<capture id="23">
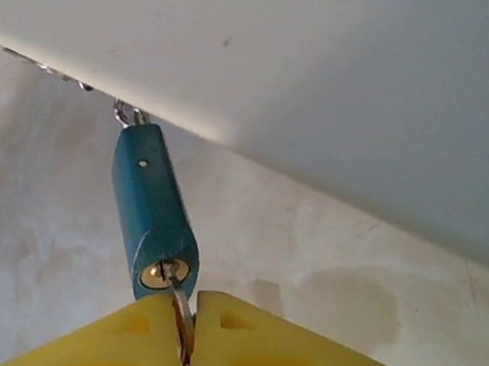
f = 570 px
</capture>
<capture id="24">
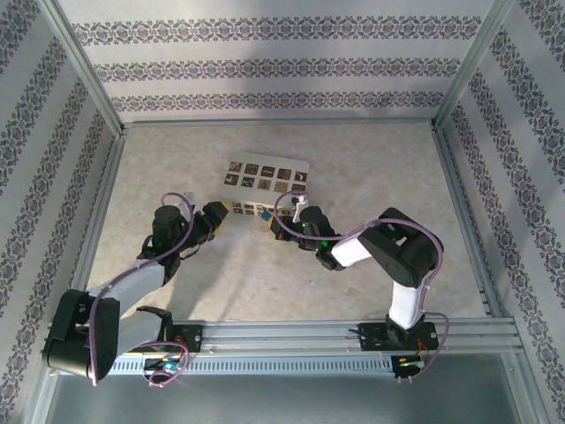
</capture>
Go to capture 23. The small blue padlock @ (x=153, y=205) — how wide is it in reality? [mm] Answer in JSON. {"result_mm": 11}
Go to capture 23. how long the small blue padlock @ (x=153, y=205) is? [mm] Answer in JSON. {"result_mm": 29}
